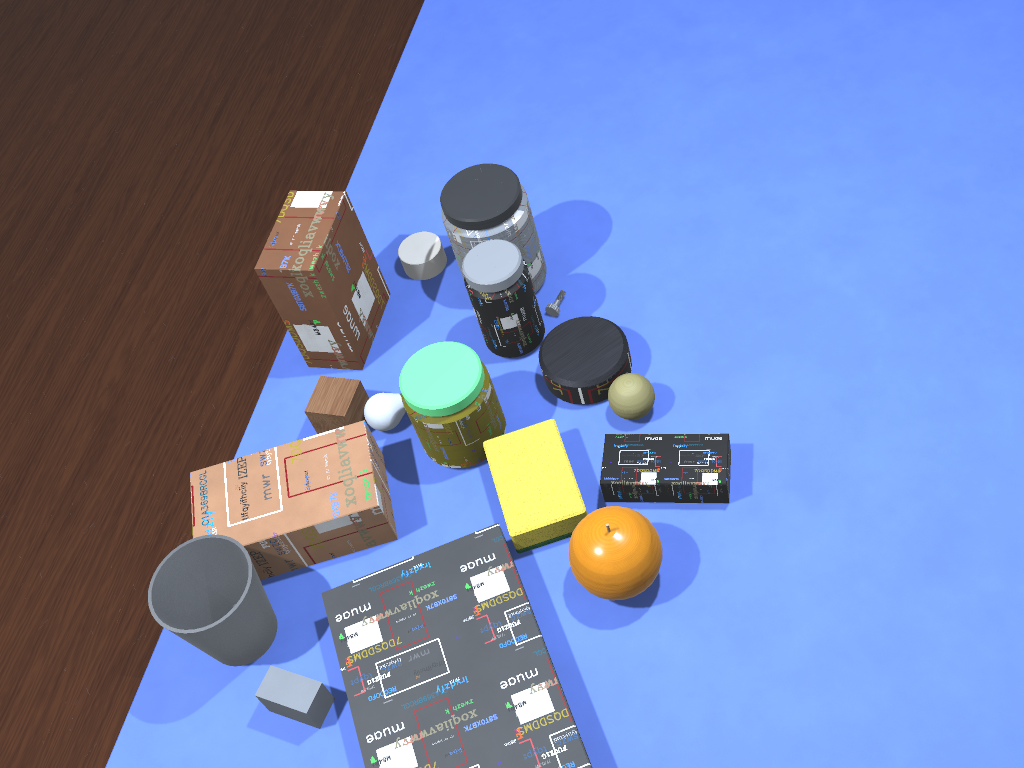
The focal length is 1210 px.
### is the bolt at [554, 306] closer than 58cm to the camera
no

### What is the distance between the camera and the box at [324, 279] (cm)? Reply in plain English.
The depth is 112.0cm.

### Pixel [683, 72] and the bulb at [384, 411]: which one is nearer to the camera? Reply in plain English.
the bulb at [384, 411]

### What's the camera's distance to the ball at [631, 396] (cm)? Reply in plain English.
It's roughly 107.8cm from the lens.

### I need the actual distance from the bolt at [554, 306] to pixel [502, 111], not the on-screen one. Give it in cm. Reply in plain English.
I'd say 33.0cm.

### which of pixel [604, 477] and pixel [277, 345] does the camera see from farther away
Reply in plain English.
Farther: pixel [277, 345]

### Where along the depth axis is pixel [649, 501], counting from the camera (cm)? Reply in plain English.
Maybe 105.1cm.

